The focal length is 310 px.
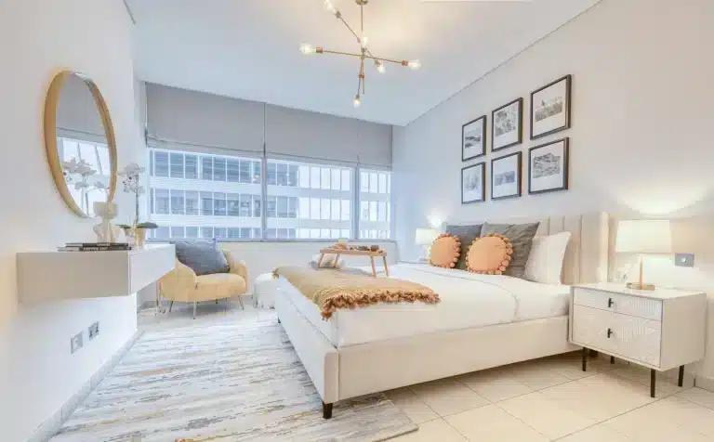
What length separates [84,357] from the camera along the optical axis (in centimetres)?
184

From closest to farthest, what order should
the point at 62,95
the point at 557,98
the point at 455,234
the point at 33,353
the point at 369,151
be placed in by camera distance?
the point at 33,353
the point at 62,95
the point at 557,98
the point at 455,234
the point at 369,151

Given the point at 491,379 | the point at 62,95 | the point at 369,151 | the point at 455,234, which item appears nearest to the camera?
the point at 62,95

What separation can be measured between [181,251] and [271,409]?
2.59 metres

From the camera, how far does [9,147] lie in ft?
4.19

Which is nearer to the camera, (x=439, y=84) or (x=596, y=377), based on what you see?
(x=596, y=377)

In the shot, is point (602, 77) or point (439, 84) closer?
point (602, 77)

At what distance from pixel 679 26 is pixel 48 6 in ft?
12.3

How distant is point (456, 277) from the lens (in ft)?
8.68

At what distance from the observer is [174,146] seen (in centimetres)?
430

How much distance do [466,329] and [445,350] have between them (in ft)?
0.65

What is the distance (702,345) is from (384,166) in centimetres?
454

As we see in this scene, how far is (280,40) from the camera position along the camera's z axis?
9.92ft

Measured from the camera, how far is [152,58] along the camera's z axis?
3406 mm

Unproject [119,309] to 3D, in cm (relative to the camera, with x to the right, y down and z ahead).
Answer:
(-188, 70, 242)

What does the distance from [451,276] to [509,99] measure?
2051 millimetres

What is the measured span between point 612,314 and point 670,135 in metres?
1.29

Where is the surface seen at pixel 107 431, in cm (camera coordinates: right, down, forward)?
(-123, 104, 151)

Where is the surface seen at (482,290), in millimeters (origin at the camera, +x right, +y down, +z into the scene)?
(845, 468, 2066)

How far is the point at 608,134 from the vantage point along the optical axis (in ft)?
7.98

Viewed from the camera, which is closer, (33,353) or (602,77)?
(33,353)

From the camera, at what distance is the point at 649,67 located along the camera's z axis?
7.18 ft

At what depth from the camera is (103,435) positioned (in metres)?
1.49
